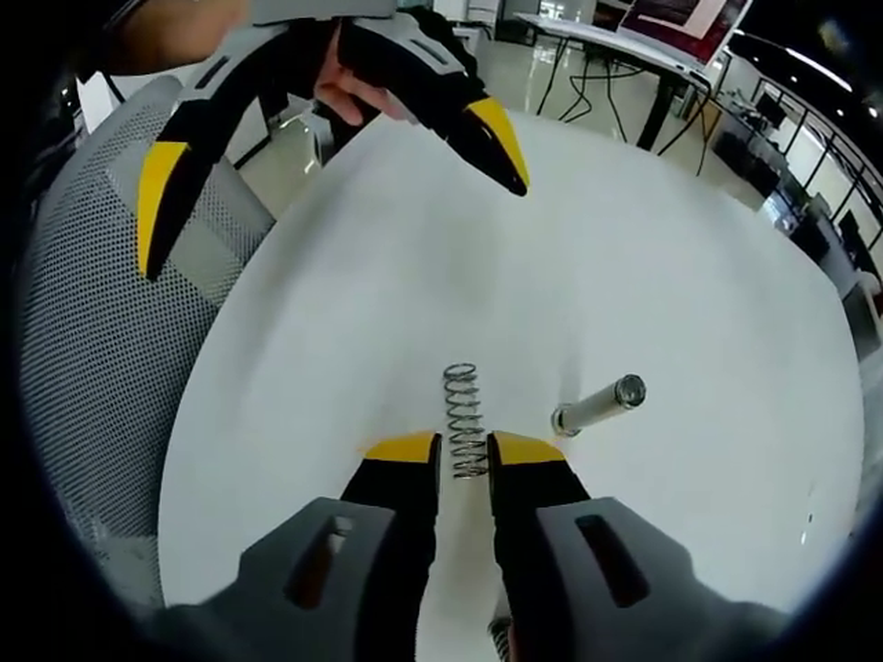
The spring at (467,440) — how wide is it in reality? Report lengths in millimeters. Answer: 16 millimeters
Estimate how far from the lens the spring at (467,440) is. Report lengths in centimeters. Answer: 12.2 centimeters
